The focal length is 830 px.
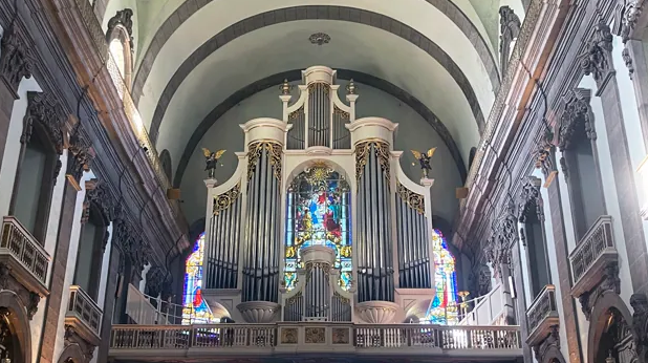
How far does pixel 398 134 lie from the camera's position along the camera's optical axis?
83.8 ft

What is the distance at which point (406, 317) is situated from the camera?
19020 millimetres

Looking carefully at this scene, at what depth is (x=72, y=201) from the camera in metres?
15.6

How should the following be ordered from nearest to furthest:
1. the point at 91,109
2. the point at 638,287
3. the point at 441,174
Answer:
the point at 638,287
the point at 91,109
the point at 441,174

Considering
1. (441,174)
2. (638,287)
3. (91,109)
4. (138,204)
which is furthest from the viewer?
(441,174)

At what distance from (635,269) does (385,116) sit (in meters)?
14.9

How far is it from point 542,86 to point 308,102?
26.9ft

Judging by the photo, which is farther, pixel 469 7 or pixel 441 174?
pixel 441 174

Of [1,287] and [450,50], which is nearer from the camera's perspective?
[1,287]

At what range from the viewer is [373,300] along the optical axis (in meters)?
18.8

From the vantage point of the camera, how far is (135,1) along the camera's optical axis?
19.9 metres

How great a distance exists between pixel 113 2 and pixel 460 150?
11108 mm

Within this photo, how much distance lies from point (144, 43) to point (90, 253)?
18.2ft

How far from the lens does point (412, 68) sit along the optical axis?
79.3 feet

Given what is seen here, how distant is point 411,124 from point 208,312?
8563 mm

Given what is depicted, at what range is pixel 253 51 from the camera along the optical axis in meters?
24.3

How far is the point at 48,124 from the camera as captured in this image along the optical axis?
14241mm

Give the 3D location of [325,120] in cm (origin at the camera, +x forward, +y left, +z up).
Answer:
(2223, -4, 165)

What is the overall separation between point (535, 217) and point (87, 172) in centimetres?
919

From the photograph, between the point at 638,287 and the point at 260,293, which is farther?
the point at 260,293

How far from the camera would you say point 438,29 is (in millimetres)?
21729

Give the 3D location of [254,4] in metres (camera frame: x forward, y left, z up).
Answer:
(22.38, 1.88, 4.77)

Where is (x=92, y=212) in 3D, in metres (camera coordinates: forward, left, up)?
(17.06, 4.76, -0.64)
